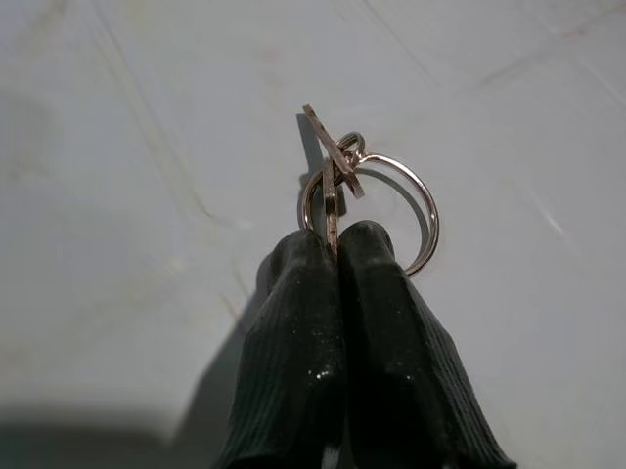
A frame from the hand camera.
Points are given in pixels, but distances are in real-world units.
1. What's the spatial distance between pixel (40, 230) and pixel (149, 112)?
0.047 meters
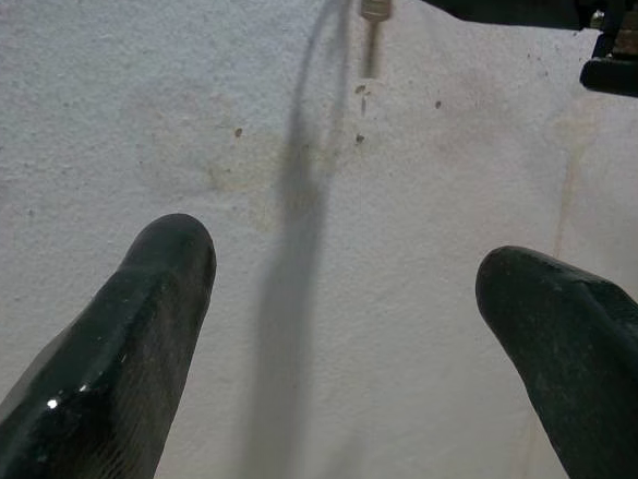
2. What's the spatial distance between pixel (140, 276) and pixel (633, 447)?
0.077 meters
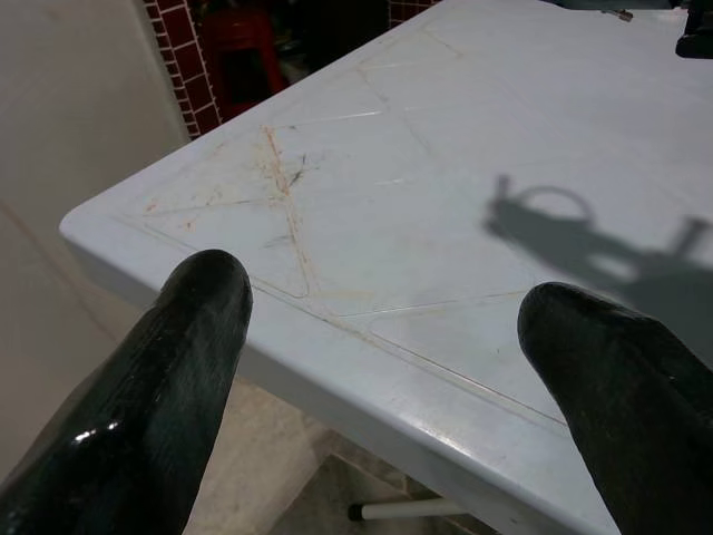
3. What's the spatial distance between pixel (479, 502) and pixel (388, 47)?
0.471 meters
